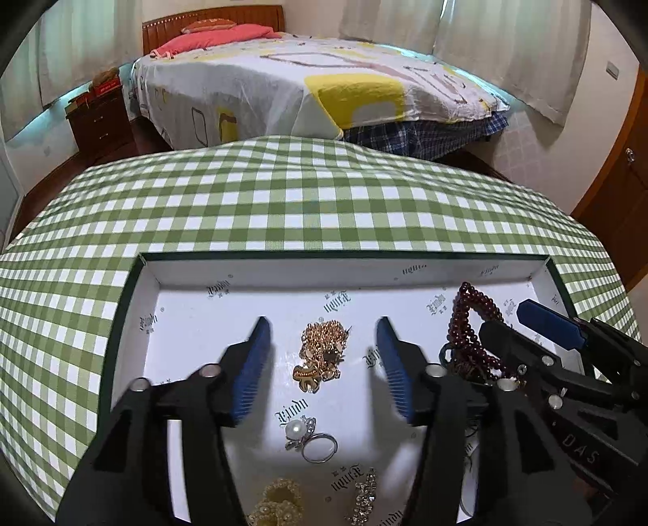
farther from camera: the bed at pixel <324, 81> than the checked tablecloth at pixel <284, 202>? True or false? Answer: true
I'm wondering how far the surface at <528, 317> is from the surface at <344, 331>. I need it in millimeters. Digits only. Answer: 131
depth from camera for the surface at <308, 126>
I need it in millimeters. Digits only. Answer: 307
From where the camera stands, is the surface at <327, 211> or the tray at pixel <138, 283> closer? Answer: tray at pixel <138, 283>
